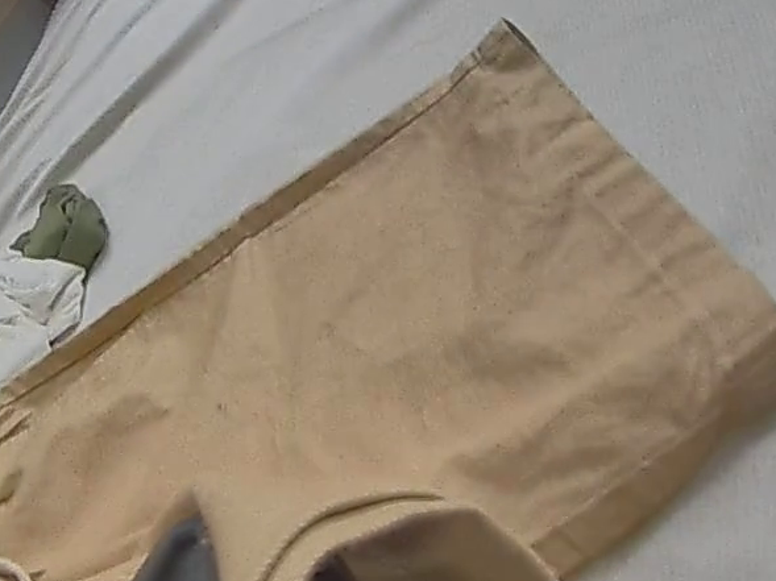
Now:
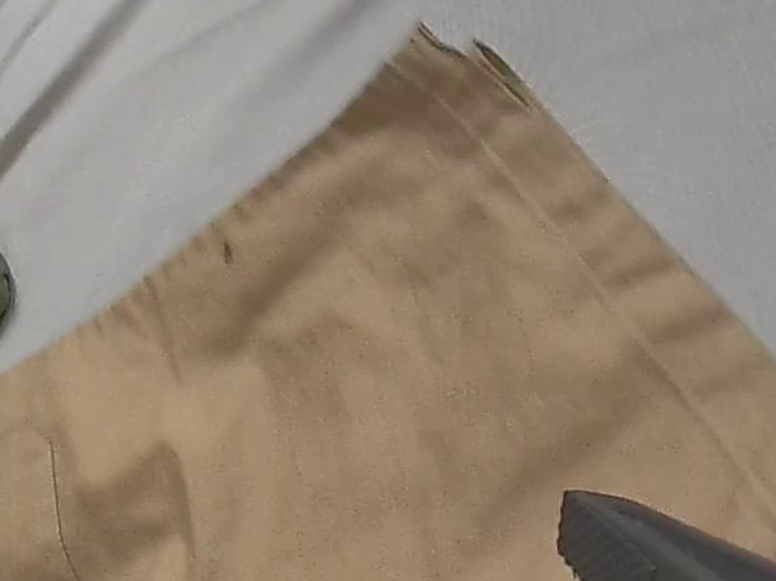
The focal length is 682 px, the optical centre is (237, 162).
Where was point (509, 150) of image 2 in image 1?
[530, 107]
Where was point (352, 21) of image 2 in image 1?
[414, 15]
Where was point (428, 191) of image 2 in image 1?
[464, 133]
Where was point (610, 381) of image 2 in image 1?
[585, 249]
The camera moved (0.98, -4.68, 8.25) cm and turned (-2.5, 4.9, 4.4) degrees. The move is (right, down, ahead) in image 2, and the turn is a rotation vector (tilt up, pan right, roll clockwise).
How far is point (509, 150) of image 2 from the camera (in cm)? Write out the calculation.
Match in image 1: (530, 107)
Lens distortion: too large to triangulate
Depth by eye ≈ 23.1 cm
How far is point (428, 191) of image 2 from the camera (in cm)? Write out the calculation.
Match in image 1: (464, 133)
Lens distortion: small
Without the rotation = (464, 133) rotated by (2.5, -4.9, -4.4) degrees = (398, 89)
Shift in y = 89 - 191 = -102 px
Pixels from centre = 89 - 162 = -73 px
Depth = (focal length × move down - pixels from centre × move ahead) / shift = (682 × (-4.68) - (-73) × 8.25) / (-102) = (-3191.76 - (-602.25)) / (-102) = -2589.51 / (-102) = 25.4 cm
